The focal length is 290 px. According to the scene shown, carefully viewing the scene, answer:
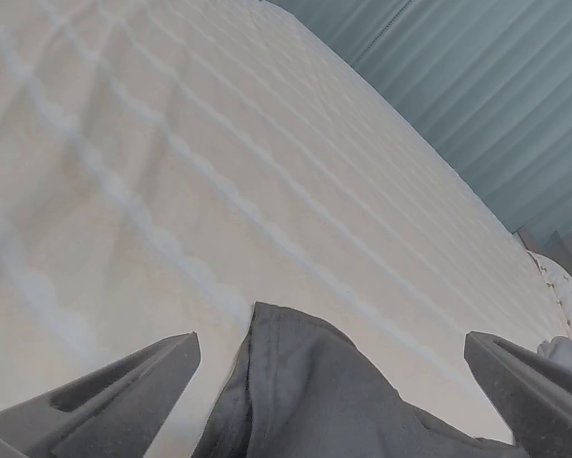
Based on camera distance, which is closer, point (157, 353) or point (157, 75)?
point (157, 353)

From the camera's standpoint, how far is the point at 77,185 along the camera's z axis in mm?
168

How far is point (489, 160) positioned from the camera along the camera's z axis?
48.50 inches

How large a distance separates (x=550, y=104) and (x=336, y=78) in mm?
1162

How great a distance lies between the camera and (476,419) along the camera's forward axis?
251mm

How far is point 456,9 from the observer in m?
0.924

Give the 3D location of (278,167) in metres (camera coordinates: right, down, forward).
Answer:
(-0.009, -0.067, 0.314)

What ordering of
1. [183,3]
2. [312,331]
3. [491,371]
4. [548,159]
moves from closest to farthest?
[491,371], [312,331], [183,3], [548,159]

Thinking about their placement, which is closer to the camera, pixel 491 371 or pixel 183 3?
pixel 491 371

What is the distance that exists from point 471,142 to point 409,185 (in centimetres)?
100.9

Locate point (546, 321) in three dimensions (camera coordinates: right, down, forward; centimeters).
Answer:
(76.2, 30.2, 64.5)

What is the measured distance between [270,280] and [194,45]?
0.353m

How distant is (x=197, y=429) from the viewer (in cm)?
13.6

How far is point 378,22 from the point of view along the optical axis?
1087mm

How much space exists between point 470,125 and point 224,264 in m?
1.451

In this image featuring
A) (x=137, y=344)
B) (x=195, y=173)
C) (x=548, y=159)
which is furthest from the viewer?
(x=548, y=159)

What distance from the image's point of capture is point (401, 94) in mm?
1229

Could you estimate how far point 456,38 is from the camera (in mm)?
993

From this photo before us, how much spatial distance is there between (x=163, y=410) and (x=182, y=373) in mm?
14

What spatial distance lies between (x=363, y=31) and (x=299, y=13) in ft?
1.099

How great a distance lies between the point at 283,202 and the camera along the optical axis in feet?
0.936

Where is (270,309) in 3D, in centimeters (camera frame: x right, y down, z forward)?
(-1.1, 5.5, 20.0)

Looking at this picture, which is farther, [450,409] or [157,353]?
[450,409]
